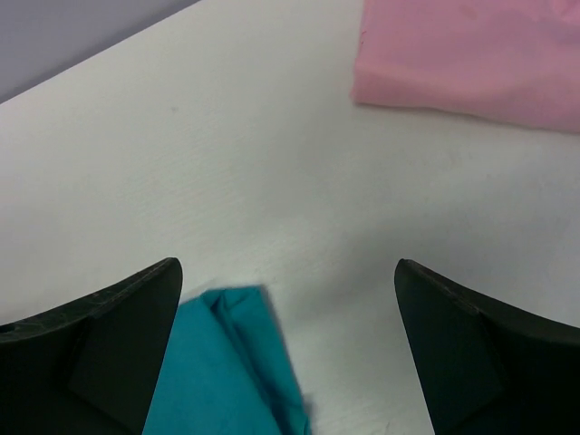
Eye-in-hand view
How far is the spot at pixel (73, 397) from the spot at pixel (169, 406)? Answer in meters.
around 0.224 meters
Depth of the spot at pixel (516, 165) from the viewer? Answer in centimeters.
around 26.7 centimeters
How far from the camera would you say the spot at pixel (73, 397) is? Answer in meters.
around 0.077 meters
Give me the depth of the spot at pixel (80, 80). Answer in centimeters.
around 34.4 centimeters
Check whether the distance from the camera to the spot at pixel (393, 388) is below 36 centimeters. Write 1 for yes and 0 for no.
1
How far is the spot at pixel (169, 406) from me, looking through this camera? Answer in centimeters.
around 27.0 centimeters
